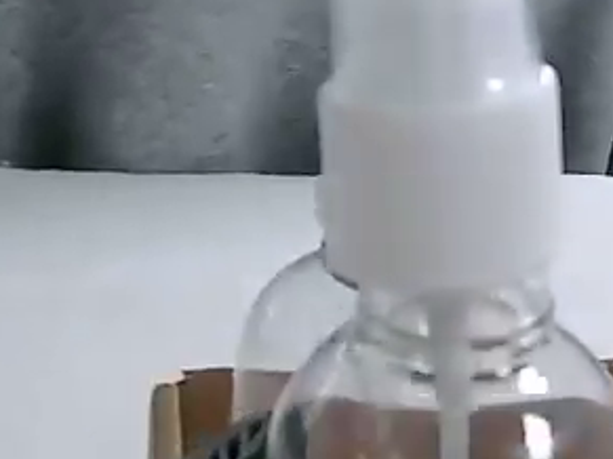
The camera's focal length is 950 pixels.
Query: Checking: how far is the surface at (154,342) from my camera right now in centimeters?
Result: 30.3 cm
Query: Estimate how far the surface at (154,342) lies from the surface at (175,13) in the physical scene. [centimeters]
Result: 13.9 cm
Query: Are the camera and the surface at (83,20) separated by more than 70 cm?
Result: no
